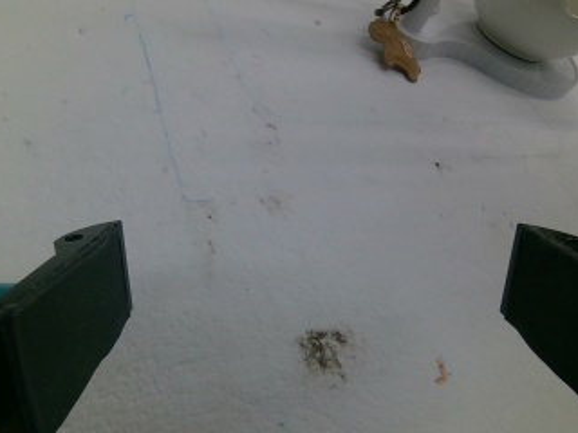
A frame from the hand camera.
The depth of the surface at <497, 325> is 20.0 cm.
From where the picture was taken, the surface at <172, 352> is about 14.0 cm away.
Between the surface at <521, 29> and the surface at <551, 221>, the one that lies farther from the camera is the surface at <521, 29>.
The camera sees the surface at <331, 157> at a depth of 23.0 cm.
